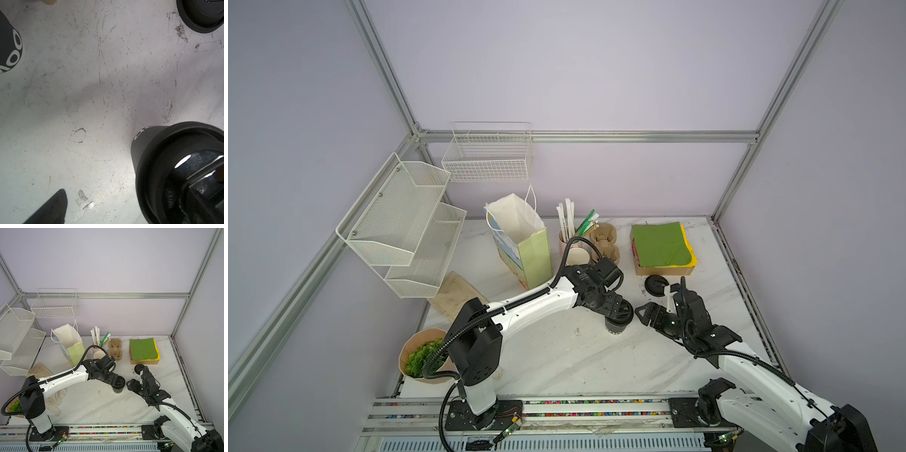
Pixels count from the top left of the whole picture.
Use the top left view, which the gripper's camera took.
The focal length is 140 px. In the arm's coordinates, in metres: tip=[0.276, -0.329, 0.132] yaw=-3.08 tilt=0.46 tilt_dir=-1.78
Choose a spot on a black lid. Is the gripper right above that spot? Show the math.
Black lid: pixel (185, 175)
Going straight down, the gripper lands at: (117, 154)
Gap right in the picture ≈ 0.038 m
Gap up in the picture ≈ 0.017 m (measured parallel to the ground, though from here the point appears below the landing spot)
Picture right, in the arm's axes = (cos(yaw), sin(yaw)) = (cos(-3.08), sin(-3.08)) = (-0.998, -0.062)
Picture up, in the arm's axes = (-sin(yaw), cos(yaw)) = (0.062, -0.998)
Move = gap right * picture right + gap up * picture up = 0.038 * (-0.998, -0.062) + 0.017 * (0.062, -0.998) = (-0.037, -0.019) m
Goal = tip + move = (0.276, -0.329) + (-0.037, -0.019) = (0.239, -0.348) m
Length of the move = sqrt((-0.037)^2 + (-0.019)^2) = 0.042 m
Lined up (within 0.02 m)? 0.042 >= 0.02, so no
